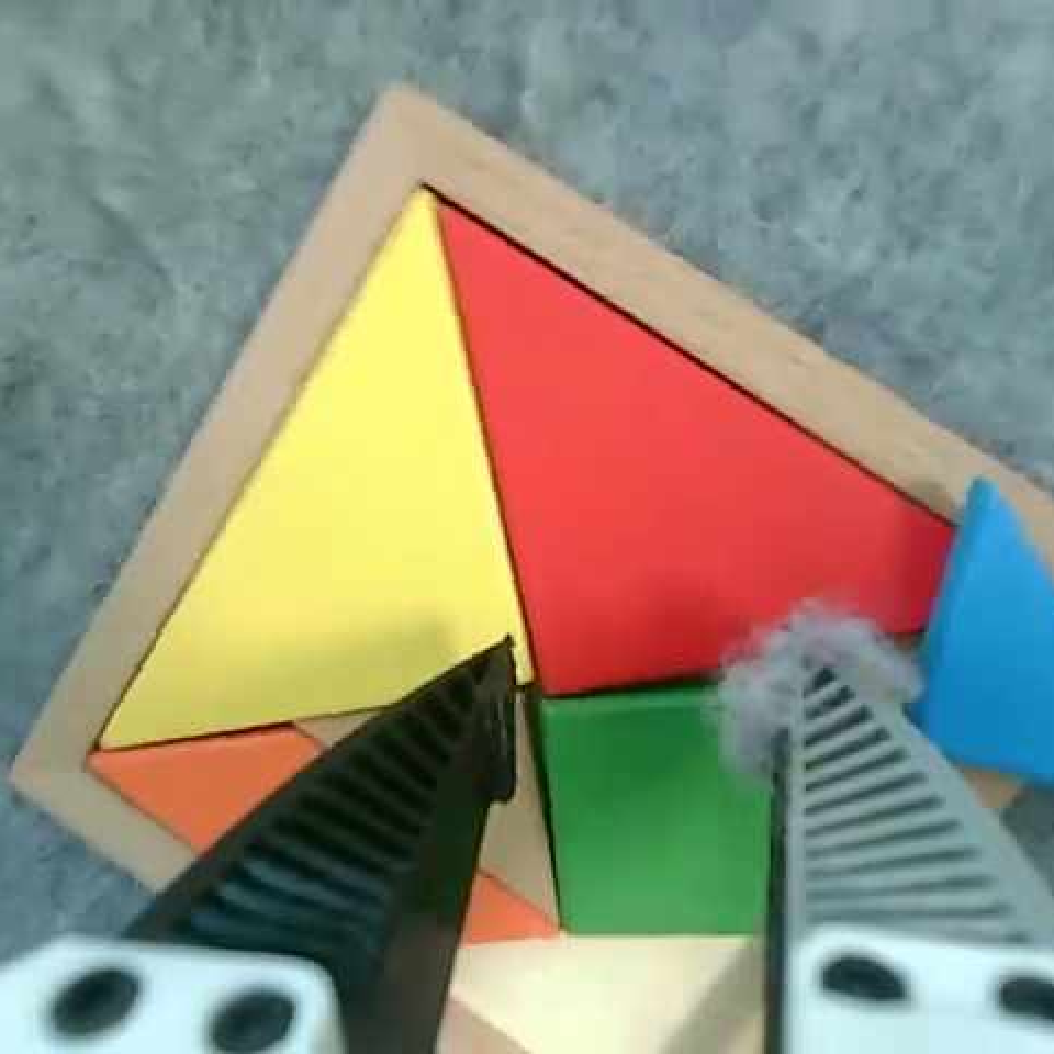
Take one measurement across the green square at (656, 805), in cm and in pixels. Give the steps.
Real size ~ 3.6 cm
Edges: (643, 689), (672, 933)
Size in the image = sqrt((672 - 643)**2 + (933 - 689)**2) = 246 px
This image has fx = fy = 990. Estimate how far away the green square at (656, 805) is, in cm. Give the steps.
Distance from the camera = focal length * real size / size in the image = 990 * 3.6 / 246 = 14.5 cm
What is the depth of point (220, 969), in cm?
7.6
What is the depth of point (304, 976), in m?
0.075
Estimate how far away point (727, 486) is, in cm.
13.2
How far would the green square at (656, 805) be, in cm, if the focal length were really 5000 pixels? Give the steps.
Distance from the camera = focal length * real size / size in the image = 5000 * 3.6 / 246 = 73.2 cm
